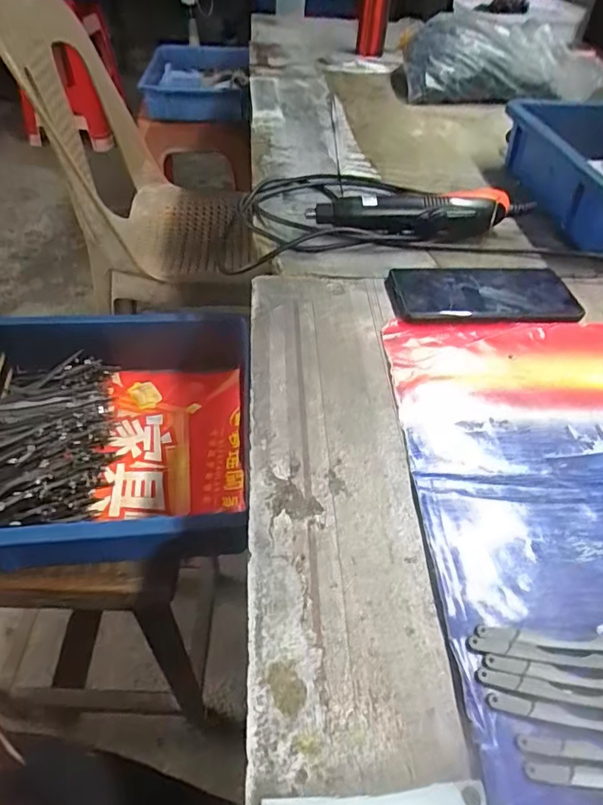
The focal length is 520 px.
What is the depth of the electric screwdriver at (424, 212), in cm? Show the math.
Edge pixels: (316, 222), (509, 213)
Real size across the line of sight ≈ 20.2 cm
Apparent size = √((509 - 316)² + (222 - 213)²) = 193 px
Distance from the camera = focal length · real size / apparent size = 520 · 20.2 / 193 = 54.4 cm
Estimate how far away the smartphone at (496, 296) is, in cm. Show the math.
Edge pixels: (387, 294), (574, 296)
Real size across the line of sight ≈ 17.0 cm
Apparent size = √((574 - 387)² + (296 - 294)²) = 187 px
Distance from the camera = focal length · real size / apparent size = 520 · 17.0 / 187 = 47.3 cm
